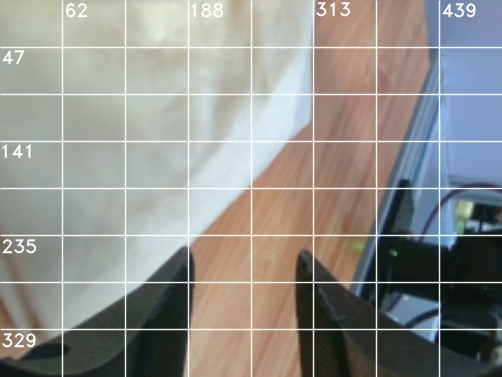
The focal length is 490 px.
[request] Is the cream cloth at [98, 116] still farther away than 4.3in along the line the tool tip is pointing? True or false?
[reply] False.
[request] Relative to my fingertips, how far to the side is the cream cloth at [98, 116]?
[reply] Left by 2.0in.
